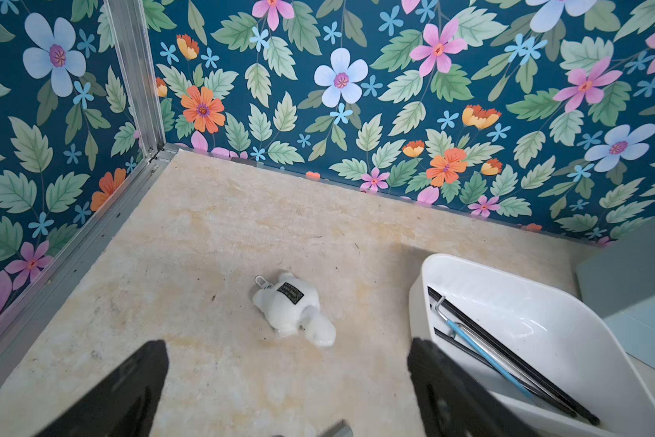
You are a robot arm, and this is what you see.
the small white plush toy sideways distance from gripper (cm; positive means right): -0.8
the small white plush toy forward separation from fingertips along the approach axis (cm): 15.7
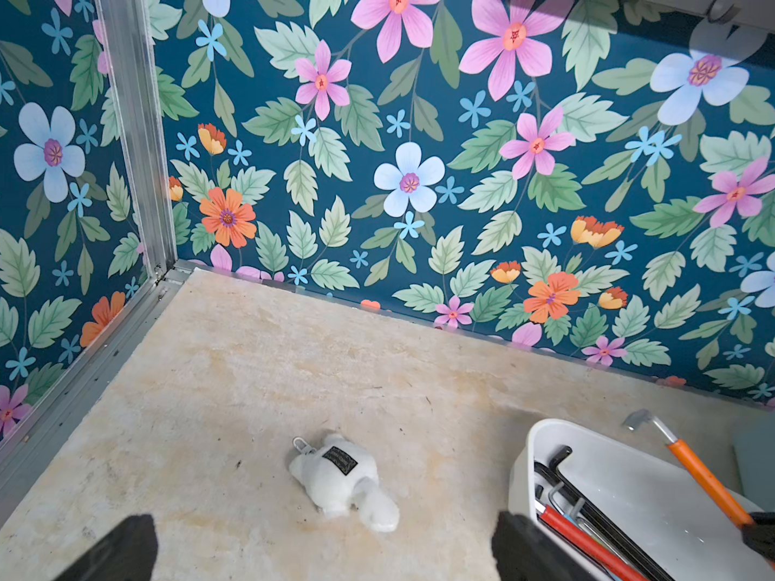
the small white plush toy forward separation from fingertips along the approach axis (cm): 17.2
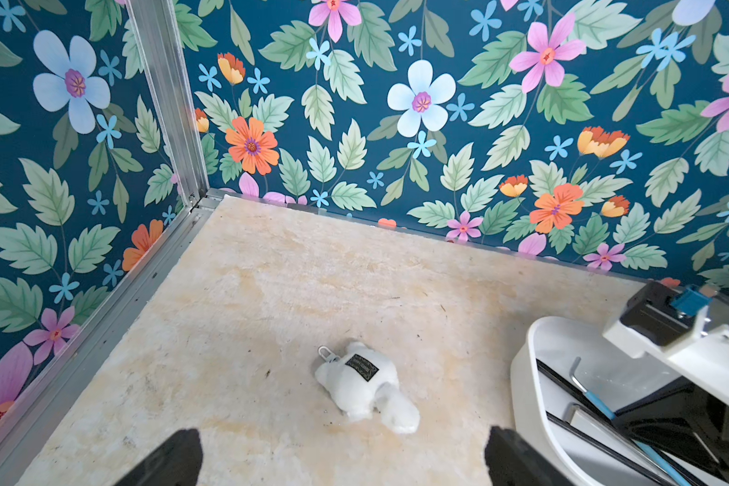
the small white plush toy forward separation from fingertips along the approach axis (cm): 15.2
